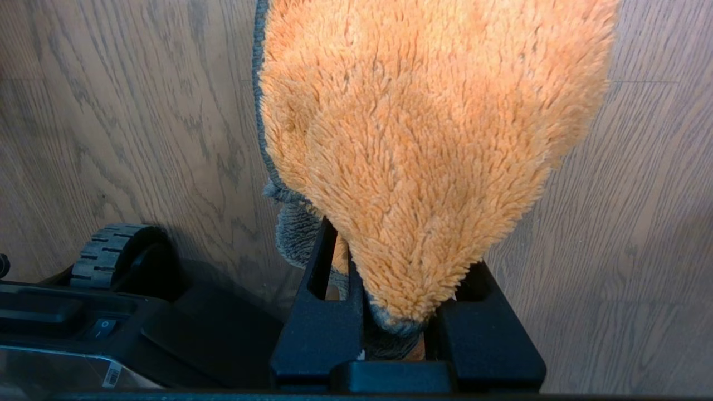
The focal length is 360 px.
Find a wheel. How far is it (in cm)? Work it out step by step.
Location: (122, 240)
Opposite edges: (98, 231), (127, 273)
Size in pixels = sqrt((127 - 98)^2 + (273 - 231)^2) = 51 px
True size: about 6.5 cm
Distance = focal length * true size / size in pixels = 360 * 6.5 / 51 = 45.9 cm
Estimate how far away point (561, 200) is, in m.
0.438
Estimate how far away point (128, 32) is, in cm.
41.4
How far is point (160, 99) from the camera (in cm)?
44.5
